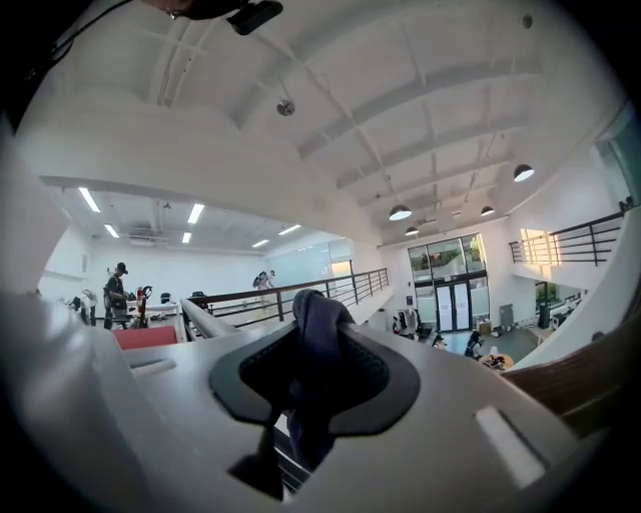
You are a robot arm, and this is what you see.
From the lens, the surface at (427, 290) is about 5.93 m away.
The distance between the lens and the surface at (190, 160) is 1.33 m.
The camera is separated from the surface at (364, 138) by 2.60 m.
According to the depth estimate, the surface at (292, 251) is 6.60 m from the camera.
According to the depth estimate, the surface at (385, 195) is 4.54 m from the camera.
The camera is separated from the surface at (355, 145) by 2.80 m.
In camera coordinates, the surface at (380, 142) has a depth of 2.72 m.
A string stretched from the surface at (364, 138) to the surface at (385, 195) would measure 2.34 m.
